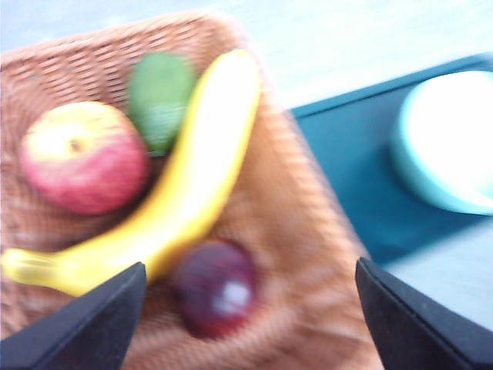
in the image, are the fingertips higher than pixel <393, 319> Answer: Yes.
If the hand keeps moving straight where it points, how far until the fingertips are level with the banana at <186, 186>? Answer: 11.0cm.
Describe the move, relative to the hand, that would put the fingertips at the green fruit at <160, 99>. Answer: 6.6cm to the left, 4.1cm up and 14.8cm forward.
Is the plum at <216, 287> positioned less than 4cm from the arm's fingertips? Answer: No.
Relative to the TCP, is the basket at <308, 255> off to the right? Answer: Yes.
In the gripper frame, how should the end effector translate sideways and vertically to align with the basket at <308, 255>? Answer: 3.7cm to the right and 5.5cm down.
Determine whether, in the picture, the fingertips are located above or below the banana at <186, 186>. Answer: Below.
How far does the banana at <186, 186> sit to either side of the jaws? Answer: 4.5cm to the left.
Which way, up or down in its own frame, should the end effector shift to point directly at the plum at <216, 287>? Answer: Down.
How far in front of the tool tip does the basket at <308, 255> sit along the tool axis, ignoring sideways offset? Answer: 9.8cm.
